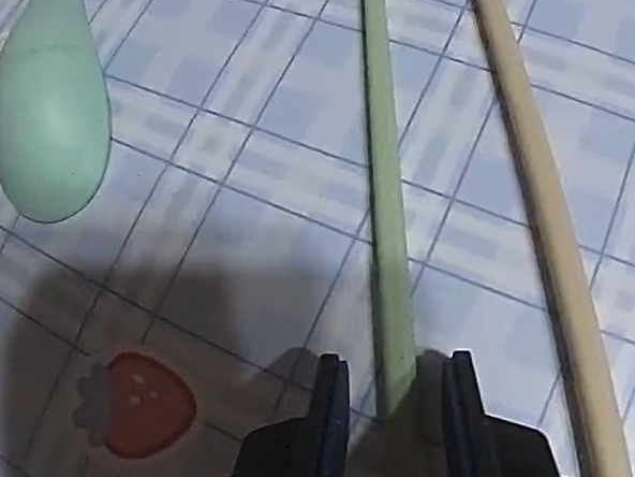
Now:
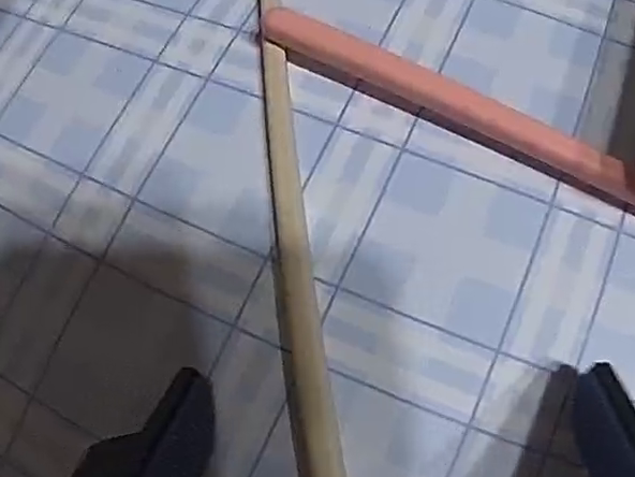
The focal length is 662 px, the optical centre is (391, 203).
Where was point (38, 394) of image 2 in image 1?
[260, 124]
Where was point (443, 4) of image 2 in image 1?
out of view
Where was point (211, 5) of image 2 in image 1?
out of view
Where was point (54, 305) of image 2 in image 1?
[274, 55]
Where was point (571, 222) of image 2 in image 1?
out of view
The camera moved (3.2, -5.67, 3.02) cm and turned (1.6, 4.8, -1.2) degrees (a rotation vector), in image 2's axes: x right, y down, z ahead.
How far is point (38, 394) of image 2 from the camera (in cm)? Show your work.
Match in image 1: (260, 124)
Lens distortion: too large to triangulate
Estimated depth ~ 12.4 cm
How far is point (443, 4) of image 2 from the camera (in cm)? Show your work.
Match in image 1: out of view, so can't triangulate
Estimated depth ~ 16.3 cm
